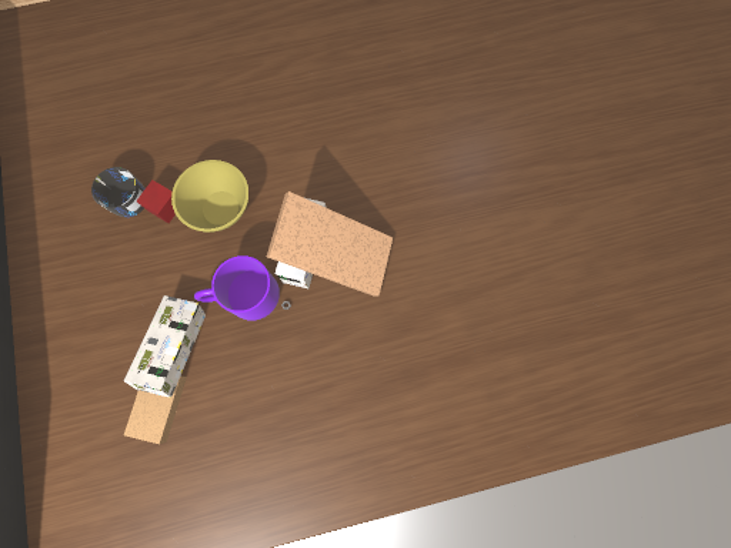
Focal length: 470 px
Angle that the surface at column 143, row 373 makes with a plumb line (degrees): 75°
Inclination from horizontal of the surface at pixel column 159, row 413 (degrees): 1°
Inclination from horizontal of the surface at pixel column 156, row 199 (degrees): 1°
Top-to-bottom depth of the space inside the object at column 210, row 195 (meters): 0.056 meters
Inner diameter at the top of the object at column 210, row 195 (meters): 0.114 meters
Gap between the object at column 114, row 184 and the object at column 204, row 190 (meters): 0.065 meters
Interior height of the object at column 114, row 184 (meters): 0.043 meters
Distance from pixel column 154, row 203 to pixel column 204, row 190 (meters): 0.083 meters
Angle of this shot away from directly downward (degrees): 14°
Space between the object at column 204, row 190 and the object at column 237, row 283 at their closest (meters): 0.058 meters
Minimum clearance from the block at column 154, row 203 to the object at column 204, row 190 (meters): 0.008 meters
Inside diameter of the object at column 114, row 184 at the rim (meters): 0.070 meters
